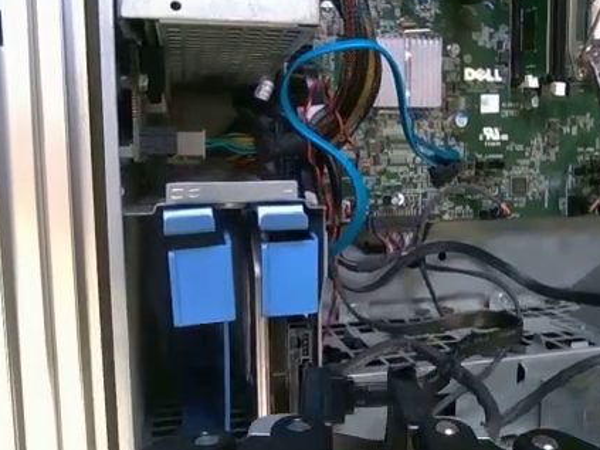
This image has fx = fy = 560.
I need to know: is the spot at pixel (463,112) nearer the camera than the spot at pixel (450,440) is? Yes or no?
no
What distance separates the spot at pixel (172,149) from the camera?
roughly 7.9 in
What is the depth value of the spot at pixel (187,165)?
roughly 9.8 in
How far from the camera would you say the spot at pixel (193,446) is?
roughly 4.0 in
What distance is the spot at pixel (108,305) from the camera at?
roughly 6.8 in
